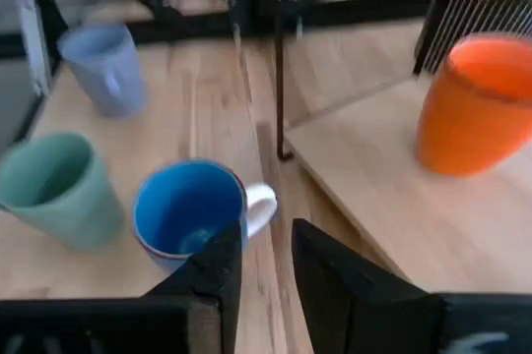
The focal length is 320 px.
Along the gripper's pointing direction, the white handle at (260, 193) lies ahead of the fingertips by 15 centimeters.
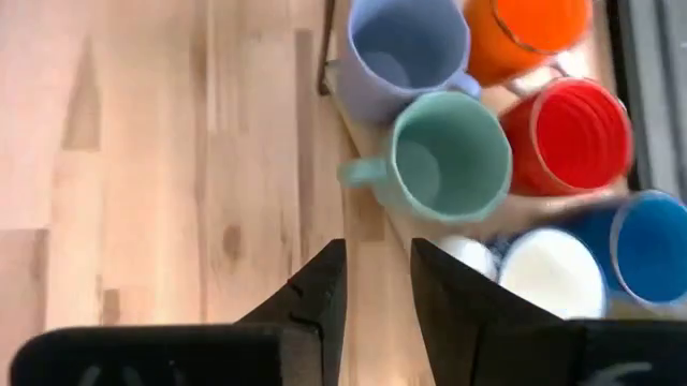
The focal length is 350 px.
Along the gripper's pointing direction, the blue mug at (630, 229) lies ahead of the fingertips by 16 centimeters.
